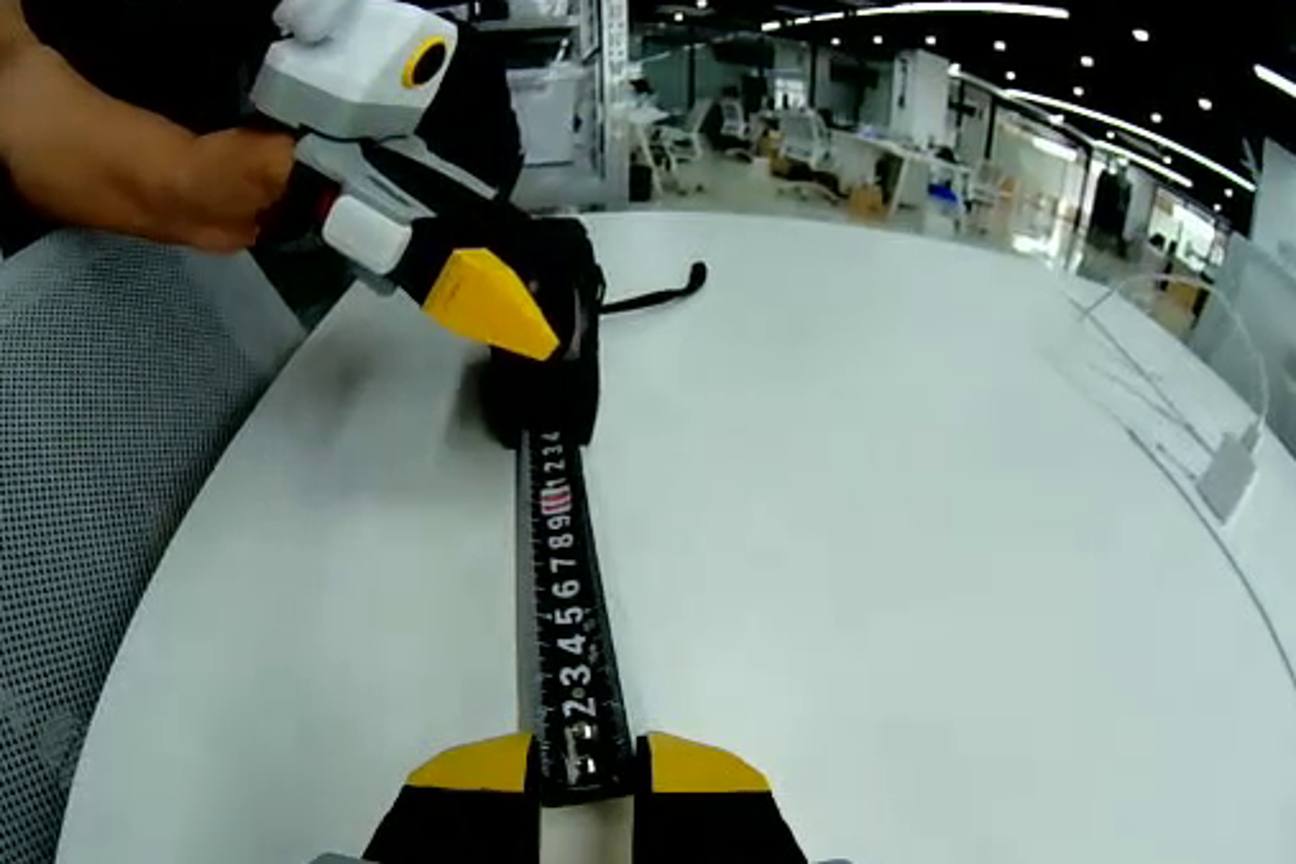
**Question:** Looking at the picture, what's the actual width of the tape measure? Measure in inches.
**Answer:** 0.9

